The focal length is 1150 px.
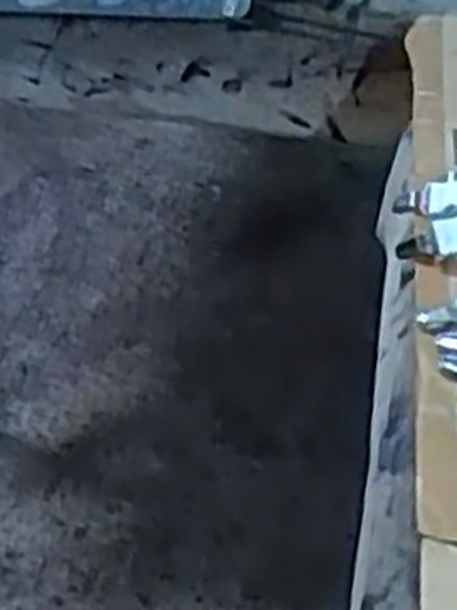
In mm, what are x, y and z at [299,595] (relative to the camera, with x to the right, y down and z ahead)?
(88, 369, 1531)

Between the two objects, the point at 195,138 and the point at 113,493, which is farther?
the point at 195,138

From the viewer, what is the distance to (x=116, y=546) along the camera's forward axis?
159.1 cm

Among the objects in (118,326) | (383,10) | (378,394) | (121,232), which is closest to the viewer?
(378,394)

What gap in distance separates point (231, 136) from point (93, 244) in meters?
0.369

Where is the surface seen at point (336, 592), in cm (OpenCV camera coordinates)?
(13.4, 36.1, 152.3)

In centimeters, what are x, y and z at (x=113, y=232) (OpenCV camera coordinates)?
(-21.2, -13.3, 211.0)

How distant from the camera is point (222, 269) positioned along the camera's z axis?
2.097m

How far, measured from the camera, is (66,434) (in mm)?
1733

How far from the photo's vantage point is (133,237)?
210.1 cm

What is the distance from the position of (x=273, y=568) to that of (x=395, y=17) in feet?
2.532

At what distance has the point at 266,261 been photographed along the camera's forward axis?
208.8 centimetres

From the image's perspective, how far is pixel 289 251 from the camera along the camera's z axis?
6.823 feet

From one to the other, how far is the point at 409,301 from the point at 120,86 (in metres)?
0.519

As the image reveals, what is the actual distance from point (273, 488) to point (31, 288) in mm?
598

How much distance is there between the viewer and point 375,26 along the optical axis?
1.118 m

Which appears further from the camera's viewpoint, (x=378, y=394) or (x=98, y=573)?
(x=98, y=573)

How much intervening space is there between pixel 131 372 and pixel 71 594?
1.318ft

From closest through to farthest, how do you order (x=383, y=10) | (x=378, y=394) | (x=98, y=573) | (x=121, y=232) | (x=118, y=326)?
(x=378, y=394) → (x=383, y=10) → (x=98, y=573) → (x=118, y=326) → (x=121, y=232)

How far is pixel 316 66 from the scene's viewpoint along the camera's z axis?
1.146 m

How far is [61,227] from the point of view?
2.125 metres

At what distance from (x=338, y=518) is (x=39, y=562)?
0.410 metres

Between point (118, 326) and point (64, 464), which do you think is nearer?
point (64, 464)
